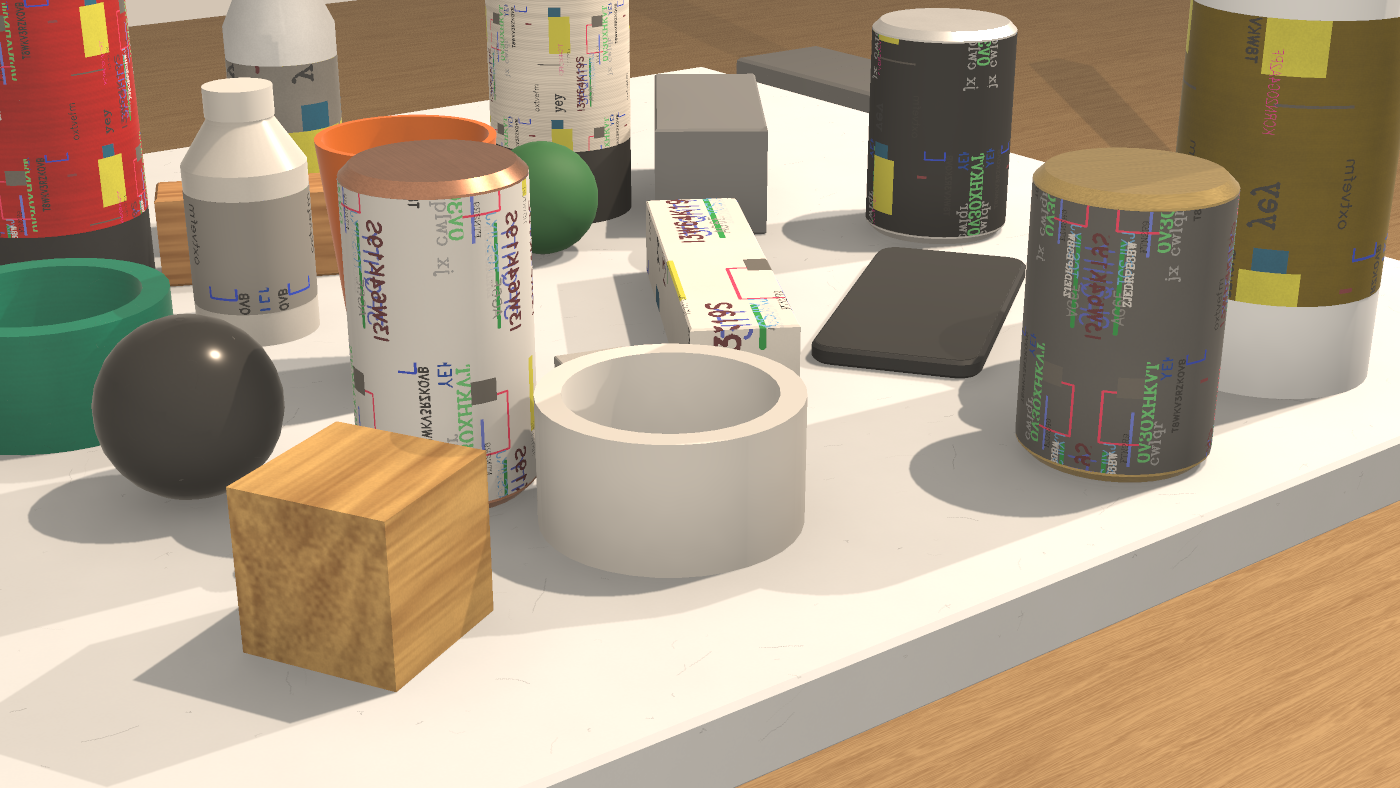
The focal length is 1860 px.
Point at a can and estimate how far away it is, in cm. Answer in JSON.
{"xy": [940, 124], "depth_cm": 93.6}
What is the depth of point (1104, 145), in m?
3.888
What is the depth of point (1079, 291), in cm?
66.4
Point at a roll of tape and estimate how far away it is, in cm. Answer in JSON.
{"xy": [670, 478], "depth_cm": 60.3}
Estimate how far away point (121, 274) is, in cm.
76.7
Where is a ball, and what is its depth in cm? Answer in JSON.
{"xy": [187, 406], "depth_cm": 63.5}
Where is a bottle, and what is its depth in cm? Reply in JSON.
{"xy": [250, 216], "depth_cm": 79.9}
